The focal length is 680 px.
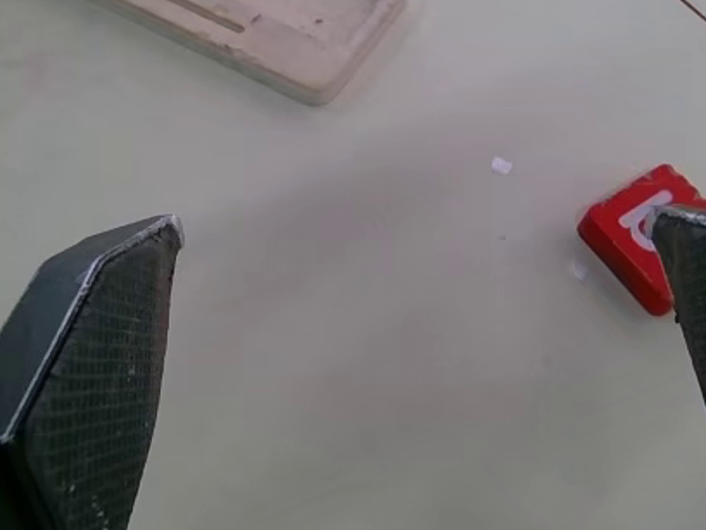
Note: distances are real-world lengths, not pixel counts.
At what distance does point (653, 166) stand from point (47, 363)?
0.555 ft

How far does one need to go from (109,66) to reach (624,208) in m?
0.146

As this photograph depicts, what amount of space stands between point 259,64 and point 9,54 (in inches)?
2.85

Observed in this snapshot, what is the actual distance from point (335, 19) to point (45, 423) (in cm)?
17.2

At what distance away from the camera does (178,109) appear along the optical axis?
186 millimetres

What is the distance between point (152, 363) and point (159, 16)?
0.143 meters

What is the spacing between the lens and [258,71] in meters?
0.191

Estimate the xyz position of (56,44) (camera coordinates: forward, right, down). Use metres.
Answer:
(0.193, -0.087, -0.065)

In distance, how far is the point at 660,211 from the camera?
0.100 meters

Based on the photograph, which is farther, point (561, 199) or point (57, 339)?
point (561, 199)

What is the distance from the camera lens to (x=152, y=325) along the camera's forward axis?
0.285 feet

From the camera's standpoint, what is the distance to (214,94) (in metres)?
0.190

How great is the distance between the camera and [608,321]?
163mm

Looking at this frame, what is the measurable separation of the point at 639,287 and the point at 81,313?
0.134 meters

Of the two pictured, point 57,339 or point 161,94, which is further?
point 161,94

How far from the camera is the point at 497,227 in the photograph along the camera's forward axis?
174 millimetres

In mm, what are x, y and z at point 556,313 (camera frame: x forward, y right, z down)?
(164, 48, 11)

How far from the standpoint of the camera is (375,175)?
0.179 m

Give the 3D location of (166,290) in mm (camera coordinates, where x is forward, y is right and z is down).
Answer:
(94, -26, 3)

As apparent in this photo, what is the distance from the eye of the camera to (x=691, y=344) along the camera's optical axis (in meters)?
0.096

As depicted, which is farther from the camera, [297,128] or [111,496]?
[297,128]
